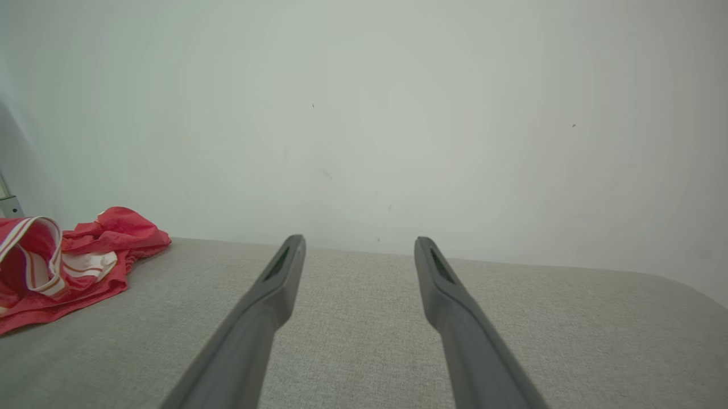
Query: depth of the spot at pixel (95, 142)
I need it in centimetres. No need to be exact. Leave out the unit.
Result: 81
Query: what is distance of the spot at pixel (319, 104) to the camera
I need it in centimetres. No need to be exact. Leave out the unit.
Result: 64
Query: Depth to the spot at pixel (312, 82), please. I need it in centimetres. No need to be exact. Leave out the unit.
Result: 62
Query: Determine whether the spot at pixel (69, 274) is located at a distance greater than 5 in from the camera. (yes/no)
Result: Yes.
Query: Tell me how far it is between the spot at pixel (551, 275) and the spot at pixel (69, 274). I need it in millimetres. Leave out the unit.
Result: 620
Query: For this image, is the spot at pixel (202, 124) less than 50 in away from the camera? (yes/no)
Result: Yes.
